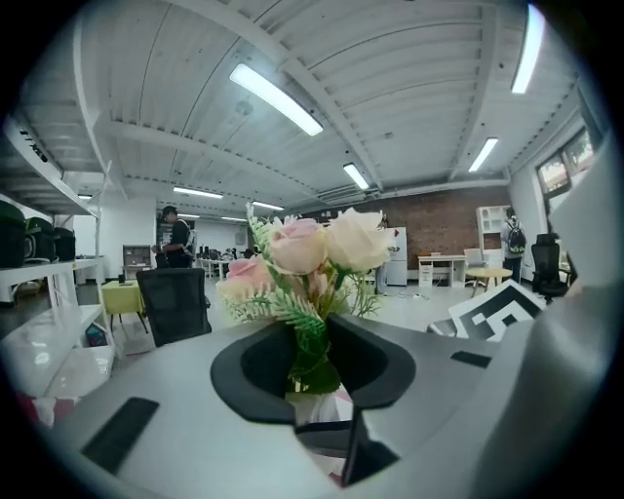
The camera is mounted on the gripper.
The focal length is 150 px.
Is pixel (398, 251) at less than 8 m from the camera?
Answer: Yes
Is pixel (385, 178) nearer to the camera than pixel (439, 310), or the other way round?
Answer: Pixel (439, 310)
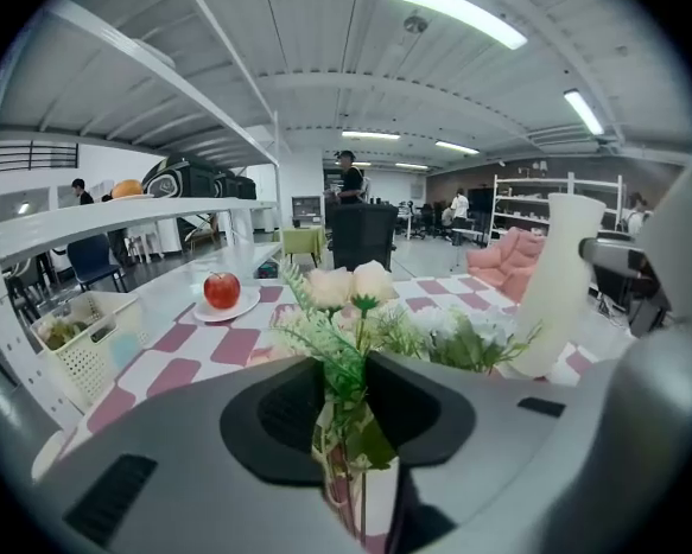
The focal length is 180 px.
Is pixel (410, 271) at less than 5 m from the camera?
Answer: Yes
Is pixel (312, 129) nearer to the camera than pixel (315, 204), or the other way round?
Answer: Pixel (312, 129)
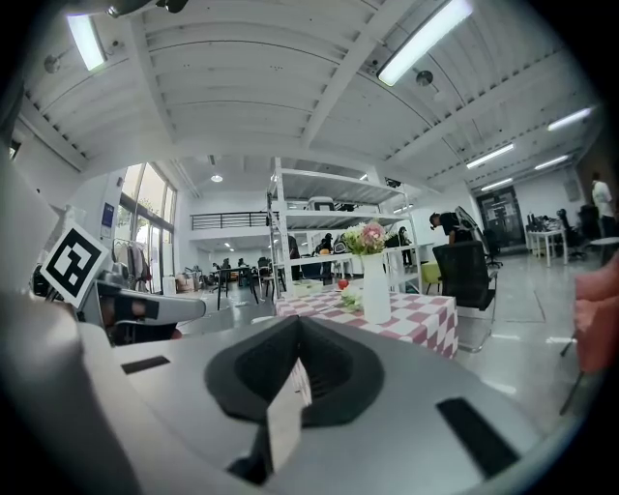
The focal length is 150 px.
Is pixel (325, 293) at less than 0.5 m from the camera?
Answer: No
Is pixel (282, 215) nearer to the camera than pixel (185, 154), or the other way round?
Answer: Pixel (282, 215)
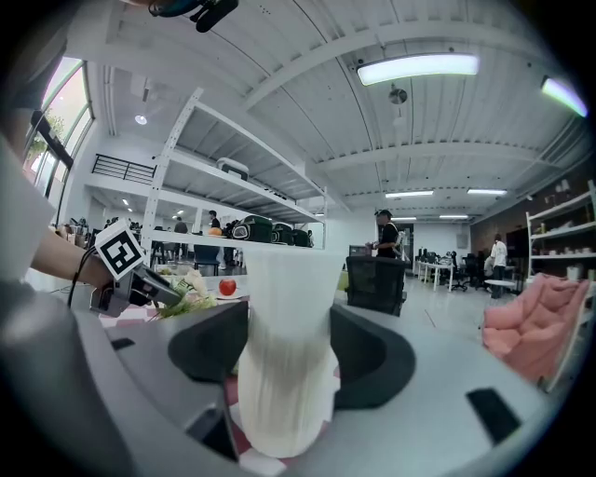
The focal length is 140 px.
Is pixel (210, 256) at less than 3 m from the camera?
Answer: Yes
Is pixel (209, 254) nearer to the camera than pixel (169, 170), or the other way round?
Answer: Pixel (169, 170)
